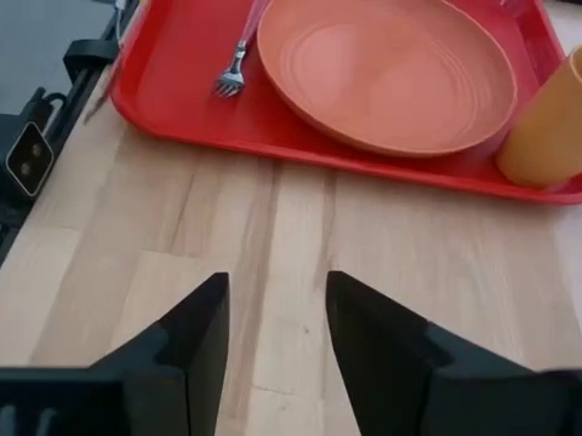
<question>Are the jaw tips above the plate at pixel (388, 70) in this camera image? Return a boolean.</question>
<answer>False</answer>
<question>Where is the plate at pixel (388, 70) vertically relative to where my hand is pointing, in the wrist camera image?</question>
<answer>Up by 5.8 centimeters</answer>
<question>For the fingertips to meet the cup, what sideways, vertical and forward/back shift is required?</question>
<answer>Right by 22.9 centimeters, up by 1.4 centimeters, forward by 19.2 centimeters</answer>
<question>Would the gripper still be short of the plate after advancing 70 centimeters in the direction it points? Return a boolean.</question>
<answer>False</answer>
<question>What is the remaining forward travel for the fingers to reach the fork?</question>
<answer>Approximately 29.3 centimeters</answer>
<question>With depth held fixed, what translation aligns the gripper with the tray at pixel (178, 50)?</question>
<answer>Left by 7.1 centimeters, up by 7.7 centimeters</answer>
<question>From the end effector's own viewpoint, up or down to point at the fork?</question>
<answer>Up</answer>
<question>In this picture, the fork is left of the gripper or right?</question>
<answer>Left</answer>
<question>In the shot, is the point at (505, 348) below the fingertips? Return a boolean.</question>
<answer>True</answer>
